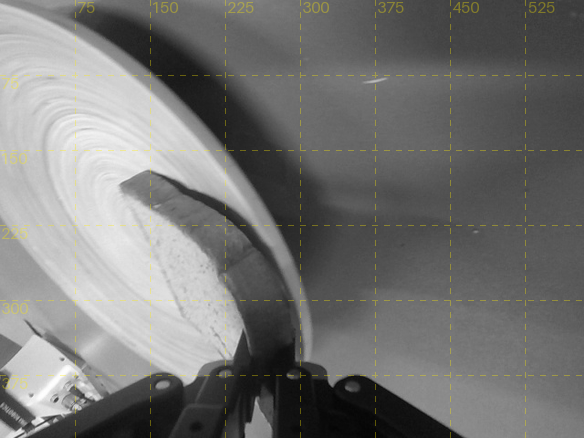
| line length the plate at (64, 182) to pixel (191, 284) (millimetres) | 161 |
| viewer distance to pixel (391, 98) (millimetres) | 135 |
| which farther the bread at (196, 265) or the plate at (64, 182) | plate |
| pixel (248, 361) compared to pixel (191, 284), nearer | pixel (248, 361) |
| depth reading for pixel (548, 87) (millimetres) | 110 |
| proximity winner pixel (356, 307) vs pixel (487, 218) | pixel (487, 218) |
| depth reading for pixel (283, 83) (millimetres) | 153 |
